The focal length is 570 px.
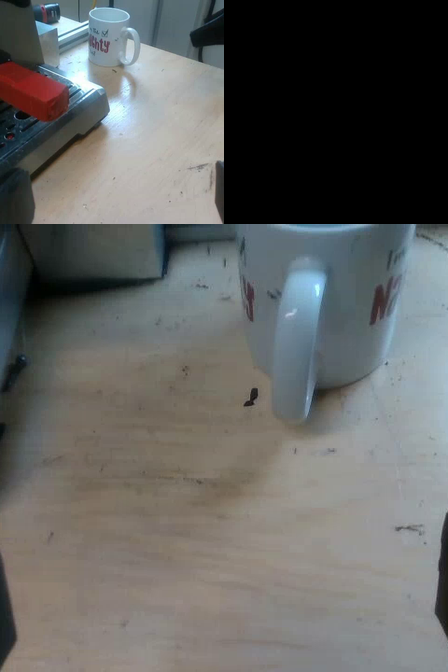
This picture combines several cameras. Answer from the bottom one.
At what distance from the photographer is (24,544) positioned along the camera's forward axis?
26.9 centimetres

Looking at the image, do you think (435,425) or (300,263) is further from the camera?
(435,425)

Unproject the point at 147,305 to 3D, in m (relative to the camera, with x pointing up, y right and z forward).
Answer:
(0.088, -0.047, 0.353)

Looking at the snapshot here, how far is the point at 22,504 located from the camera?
0.28 meters

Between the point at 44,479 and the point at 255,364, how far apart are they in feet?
0.42

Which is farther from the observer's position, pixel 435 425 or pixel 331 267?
pixel 435 425

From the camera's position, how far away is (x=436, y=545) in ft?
0.82

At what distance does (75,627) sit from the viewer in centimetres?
24.3

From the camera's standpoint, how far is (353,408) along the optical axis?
11.62 inches

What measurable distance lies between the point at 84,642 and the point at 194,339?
0.584 ft

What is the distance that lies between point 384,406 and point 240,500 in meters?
0.09

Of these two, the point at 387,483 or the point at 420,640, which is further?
the point at 387,483

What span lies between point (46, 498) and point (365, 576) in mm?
156

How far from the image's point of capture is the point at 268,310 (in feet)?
0.88

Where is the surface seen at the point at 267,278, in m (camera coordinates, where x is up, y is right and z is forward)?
(0.074, 0.019, 0.252)

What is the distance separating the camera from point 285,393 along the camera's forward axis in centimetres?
24.6

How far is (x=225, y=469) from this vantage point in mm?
282

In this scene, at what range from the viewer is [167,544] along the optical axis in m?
0.26

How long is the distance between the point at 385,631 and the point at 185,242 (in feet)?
0.89

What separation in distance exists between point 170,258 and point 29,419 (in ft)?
0.47

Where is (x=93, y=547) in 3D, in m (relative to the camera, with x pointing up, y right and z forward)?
(-0.046, -0.061, 0.264)
